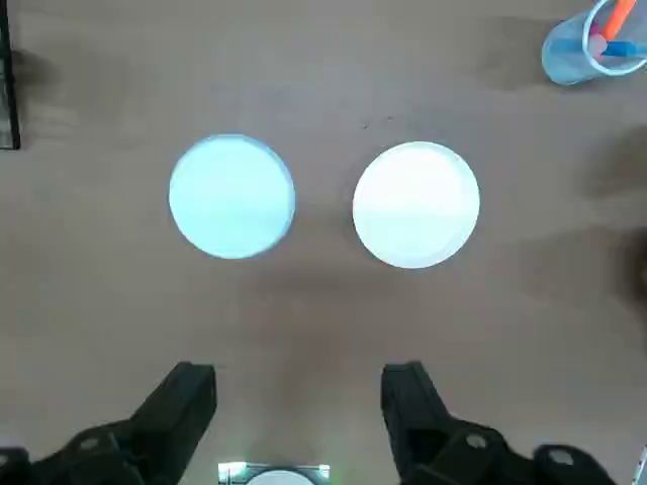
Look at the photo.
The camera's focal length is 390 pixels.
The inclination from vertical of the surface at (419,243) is 78 degrees.
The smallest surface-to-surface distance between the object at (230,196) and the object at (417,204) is 84 mm.
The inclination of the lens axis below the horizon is 76 degrees.
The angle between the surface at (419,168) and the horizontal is 19 degrees.
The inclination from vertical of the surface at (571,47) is 6 degrees.
